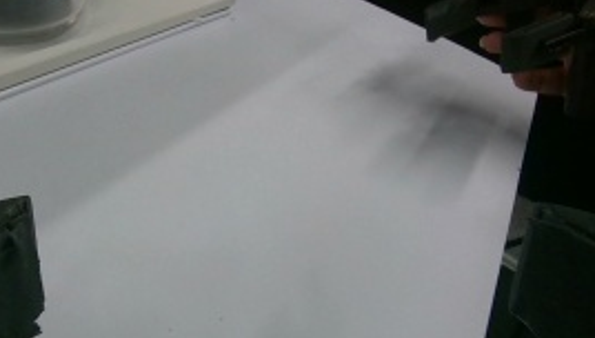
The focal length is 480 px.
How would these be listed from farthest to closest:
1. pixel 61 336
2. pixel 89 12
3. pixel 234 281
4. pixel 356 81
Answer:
pixel 356 81 > pixel 89 12 > pixel 234 281 > pixel 61 336

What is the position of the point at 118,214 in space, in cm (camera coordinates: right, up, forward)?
(-8.2, -2.1, 21.3)

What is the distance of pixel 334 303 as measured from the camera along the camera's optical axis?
0.218m

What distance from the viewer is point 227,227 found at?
0.231 metres

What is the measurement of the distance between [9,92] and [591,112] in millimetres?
406

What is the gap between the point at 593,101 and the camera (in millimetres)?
395

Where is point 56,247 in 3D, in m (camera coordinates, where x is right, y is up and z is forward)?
(-0.100, -0.033, 0.187)

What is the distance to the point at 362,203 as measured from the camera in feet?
0.934

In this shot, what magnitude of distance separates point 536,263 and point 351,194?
0.656 ft

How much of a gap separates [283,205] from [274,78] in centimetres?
13.8

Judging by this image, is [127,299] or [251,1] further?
[251,1]

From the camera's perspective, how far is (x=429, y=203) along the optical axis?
0.308 m

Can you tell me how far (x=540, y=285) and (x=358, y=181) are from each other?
8.44 inches

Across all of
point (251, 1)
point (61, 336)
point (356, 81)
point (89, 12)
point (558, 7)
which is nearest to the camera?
point (61, 336)

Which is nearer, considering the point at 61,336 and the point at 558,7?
the point at 61,336

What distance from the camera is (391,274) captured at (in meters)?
0.247

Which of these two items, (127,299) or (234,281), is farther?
(234,281)

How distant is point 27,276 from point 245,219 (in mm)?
162

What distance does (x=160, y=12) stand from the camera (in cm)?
35.7

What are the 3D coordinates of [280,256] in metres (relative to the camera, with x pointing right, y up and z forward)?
(-0.008, -0.042, 0.229)

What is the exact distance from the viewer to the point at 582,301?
79mm

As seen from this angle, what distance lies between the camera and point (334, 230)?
0.257m

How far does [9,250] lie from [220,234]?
6.04 inches
